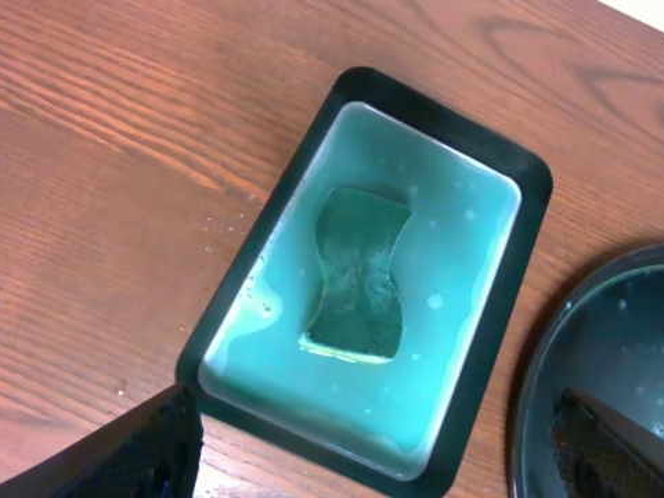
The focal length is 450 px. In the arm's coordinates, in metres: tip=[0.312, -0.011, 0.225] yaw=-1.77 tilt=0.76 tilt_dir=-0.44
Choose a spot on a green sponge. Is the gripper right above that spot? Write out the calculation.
Green sponge: pixel (353, 334)
Spot straight below the gripper: (298, 385)
Gap right in the picture ≈ 0.032 m
Gap up in the picture ≈ 0.034 m
Picture right, in the arm's axes = (cos(yaw), sin(yaw)) = (cos(-1.77), sin(-1.77)) = (-0.198, -0.980)
Picture up, in the arm's axes = (-sin(yaw), cos(yaw)) = (0.980, -0.198)
Move = gap right × picture right + gap up × picture up = 0.032 × (-0.198, -0.980) + 0.034 × (0.980, -0.198) = (0.027, -0.038) m
Goal = tip + move = (0.312, -0.011) + (0.027, -0.038) = (0.339, -0.049) m
Length of the move = √(0.027² + (-0.038)²) = 0.047 m
Lined up (within 0.02 m)? 0.047 ≥ 0.02, so no
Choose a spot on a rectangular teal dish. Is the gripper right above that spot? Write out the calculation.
Rectangular teal dish: pixel (338, 358)
Spot straight below the gripper: (298, 385)
Gap right in the picture ≈ 0.027 m
Gap up in the picture ≈ 0.019 m
Picture right, in the arm's axes = (cos(yaw), sin(yaw)) = (cos(-1.77), sin(-1.77)) = (-0.198, -0.980)
Picture up, in the arm's axes = (-sin(yaw), cos(yaw)) = (0.980, -0.198)
Move = gap right × picture right + gap up × picture up = 0.027 × (-0.198, -0.980) + 0.019 × (0.980, -0.198) = (0.013, -0.030) m
Goal = tip + move = (0.312, -0.011) + (0.013, -0.030) = (0.325, -0.041) m
Length of the move = √(0.013² + (-0.030)²) = 0.033 m
Lined up (within 0.02 m)? 0.033 ≥ 0.02, so no
